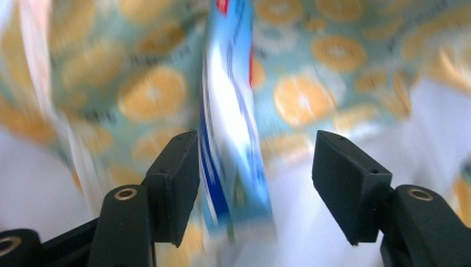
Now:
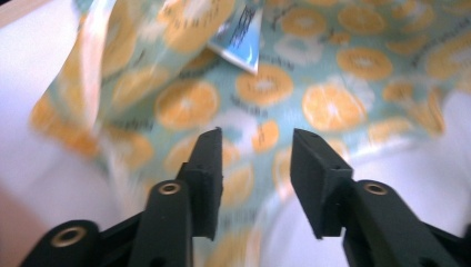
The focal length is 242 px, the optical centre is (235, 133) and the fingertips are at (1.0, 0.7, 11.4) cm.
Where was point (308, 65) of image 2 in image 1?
[282, 53]
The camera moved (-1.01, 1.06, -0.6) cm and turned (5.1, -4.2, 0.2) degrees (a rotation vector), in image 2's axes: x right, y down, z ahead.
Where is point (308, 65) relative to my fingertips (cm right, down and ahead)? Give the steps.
Same point in image 1: (282, 53)
Lens distortion: small
Without the rotation = (282, 53) rotated by (-5.1, 4.2, -0.2) degrees = (299, 75)
Parallax in y = 75 - 65 = 10 px
Pixels from centre = 75 - 133 = -58 px
Depth = (focal length · move down - pixels from centre · move ahead) / parallax = (242 · 1.06 - (-58) · (-0.6)) / 10 = (256.52 - 34.8) / 10 = 221.72 / 10 = 22.2 cm
Right of the camera = (x - centre x) · depth / focal length = (308 - 235) · 22.2 / 242 = 6.7 cm
Down from the camera = (y - centre y) · depth / focal length = (65 - 133) · 22.2 / 242 = -6.2 cm
From the fingertips = (right, down, depth) - fingertips = (6.7, -6.2, 22.2) - (1.0, 0.7, 11.4) = (5.7, -6.9, 10.8) cm
Between the fingers? no
